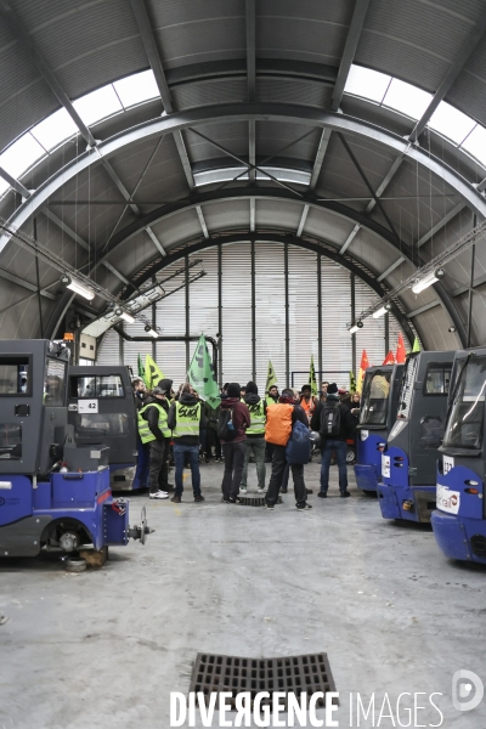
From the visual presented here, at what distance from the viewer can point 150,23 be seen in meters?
13.1

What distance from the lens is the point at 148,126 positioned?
16.2 meters

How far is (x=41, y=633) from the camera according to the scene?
502cm

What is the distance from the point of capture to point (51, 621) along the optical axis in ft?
17.4

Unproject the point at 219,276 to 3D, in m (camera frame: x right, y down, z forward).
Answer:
(-0.93, -3.45, 28.91)

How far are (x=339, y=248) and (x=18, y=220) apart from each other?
1459 cm

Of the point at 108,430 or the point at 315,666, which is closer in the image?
the point at 315,666

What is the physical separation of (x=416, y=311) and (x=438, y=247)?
555 centimetres

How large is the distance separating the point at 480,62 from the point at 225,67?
508 cm

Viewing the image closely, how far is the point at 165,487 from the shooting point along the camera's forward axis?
12.6 m

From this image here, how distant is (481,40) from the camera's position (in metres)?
12.5

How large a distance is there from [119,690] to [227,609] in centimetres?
171

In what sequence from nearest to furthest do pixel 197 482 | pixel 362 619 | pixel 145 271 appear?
pixel 362 619 < pixel 197 482 < pixel 145 271

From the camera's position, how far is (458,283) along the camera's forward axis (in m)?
22.3

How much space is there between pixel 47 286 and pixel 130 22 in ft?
34.5

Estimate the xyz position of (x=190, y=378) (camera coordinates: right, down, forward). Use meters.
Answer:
(-1.24, 0.33, 17.30)

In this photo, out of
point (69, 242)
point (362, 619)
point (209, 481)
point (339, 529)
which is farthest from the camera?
point (69, 242)

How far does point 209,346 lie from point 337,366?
5.07 meters

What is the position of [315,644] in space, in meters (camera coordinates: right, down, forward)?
(0.47, 1.84, 4.83)

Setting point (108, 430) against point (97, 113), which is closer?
point (108, 430)

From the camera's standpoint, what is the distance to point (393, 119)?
1628cm

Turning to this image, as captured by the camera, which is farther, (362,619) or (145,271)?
(145,271)

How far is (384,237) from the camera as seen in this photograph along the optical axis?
23.0 meters
